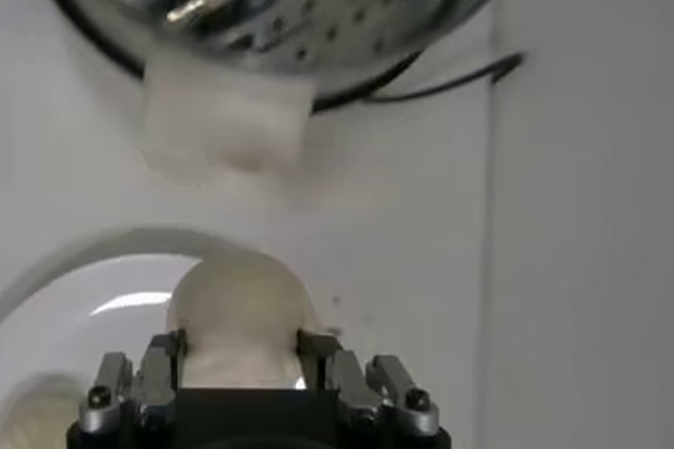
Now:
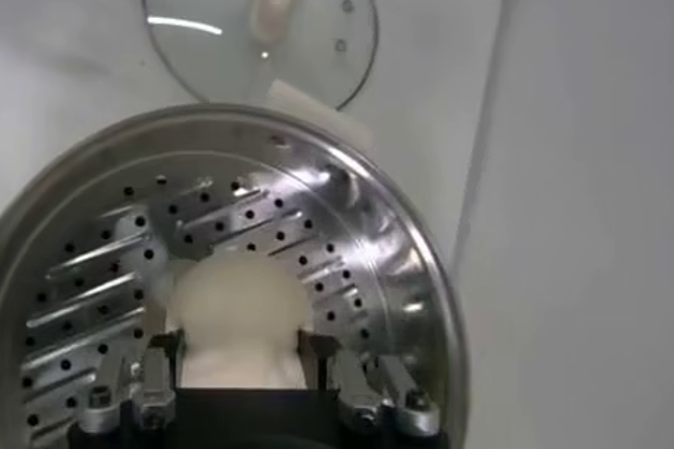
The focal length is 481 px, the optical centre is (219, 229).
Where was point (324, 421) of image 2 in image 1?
on the gripper
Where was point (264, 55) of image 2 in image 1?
out of view
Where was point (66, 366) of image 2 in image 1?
out of view
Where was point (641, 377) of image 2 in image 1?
out of view
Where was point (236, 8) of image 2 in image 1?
out of view
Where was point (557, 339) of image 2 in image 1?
out of view
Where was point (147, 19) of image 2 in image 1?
out of view
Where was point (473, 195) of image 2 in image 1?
out of view
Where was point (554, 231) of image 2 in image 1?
out of view
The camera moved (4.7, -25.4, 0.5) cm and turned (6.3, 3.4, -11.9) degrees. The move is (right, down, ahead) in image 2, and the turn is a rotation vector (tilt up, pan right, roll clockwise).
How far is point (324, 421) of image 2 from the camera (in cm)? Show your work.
In image 1: it moves with the camera, so can't triangulate
Estimated depth ≈ 14.8 cm
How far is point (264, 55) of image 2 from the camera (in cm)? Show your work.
In image 1: out of view, so can't triangulate
Estimated depth ≈ 53.7 cm
